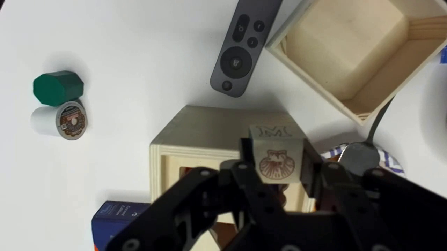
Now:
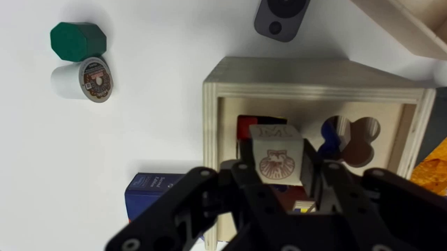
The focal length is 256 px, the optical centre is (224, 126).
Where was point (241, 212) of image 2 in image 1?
on the gripper
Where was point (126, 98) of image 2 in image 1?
[99, 135]
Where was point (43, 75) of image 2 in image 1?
[24, 112]
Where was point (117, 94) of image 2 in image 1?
[90, 130]
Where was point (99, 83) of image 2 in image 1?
[74, 123]
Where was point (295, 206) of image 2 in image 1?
hidden
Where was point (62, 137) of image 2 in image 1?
[37, 166]
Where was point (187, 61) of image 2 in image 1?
[153, 106]
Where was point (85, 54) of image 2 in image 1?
[62, 100]
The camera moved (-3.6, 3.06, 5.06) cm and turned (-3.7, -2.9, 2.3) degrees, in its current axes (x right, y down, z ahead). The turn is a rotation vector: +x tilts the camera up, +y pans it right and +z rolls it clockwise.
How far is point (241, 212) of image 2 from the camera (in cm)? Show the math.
In image 1: it moves with the camera, so can't triangulate
Depth ≈ 10.5 cm
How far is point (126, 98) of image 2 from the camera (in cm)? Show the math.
In image 1: (99, 135)
Lens distortion: small
Corrected for the turn = (99, 135) rotated by (3.7, 2.9, -2.3) degrees = (115, 123)
Disparity in y = 123 − 98 = 25 px
Pixels from centre = 123 − 126 = -3 px
Depth = (focal length × move down − pixels from centre × move ahead) ÷ disparity = (256 × 3.06 − (-3) × 5.06) ÷ 25 = (783.36 − (-15.18)) ÷ 25 = 798.54 ÷ 25 = 31.9 cm
